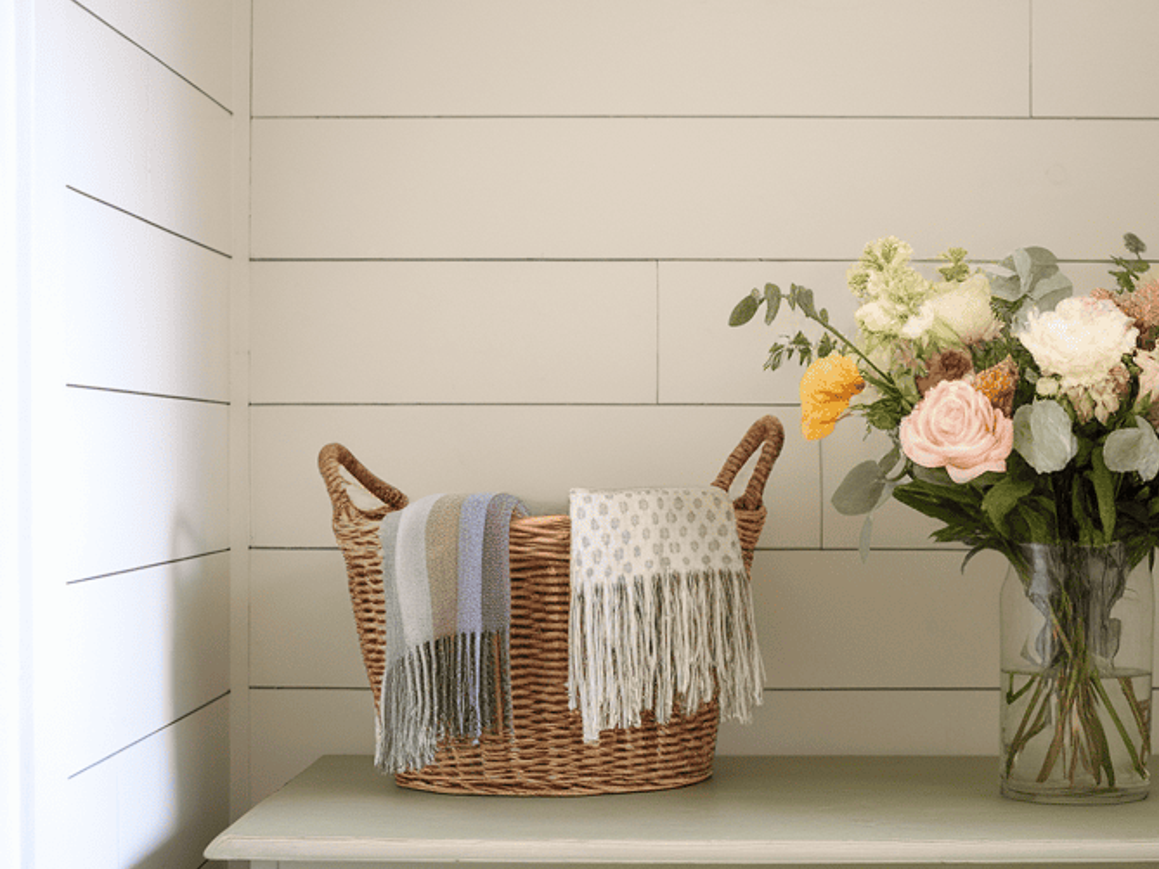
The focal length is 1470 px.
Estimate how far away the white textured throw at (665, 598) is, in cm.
140.8
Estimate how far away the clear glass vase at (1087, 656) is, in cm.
145.0
